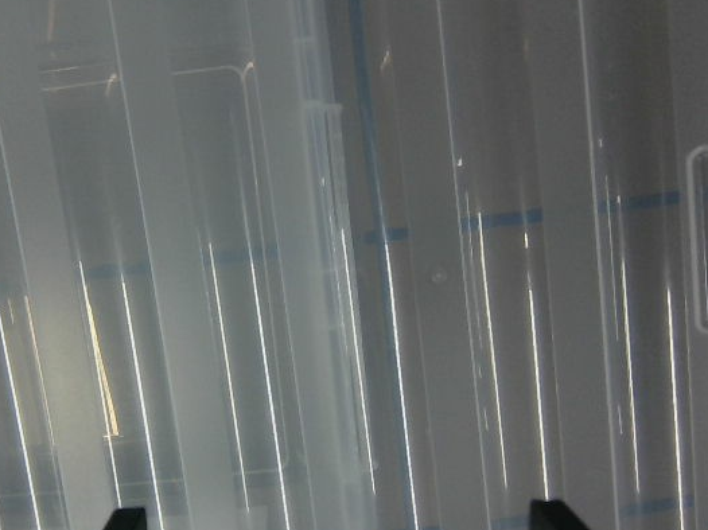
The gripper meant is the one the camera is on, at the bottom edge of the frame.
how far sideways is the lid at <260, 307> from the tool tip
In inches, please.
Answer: 1.2 inches to the left
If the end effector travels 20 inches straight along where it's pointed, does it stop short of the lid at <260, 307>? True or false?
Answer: false
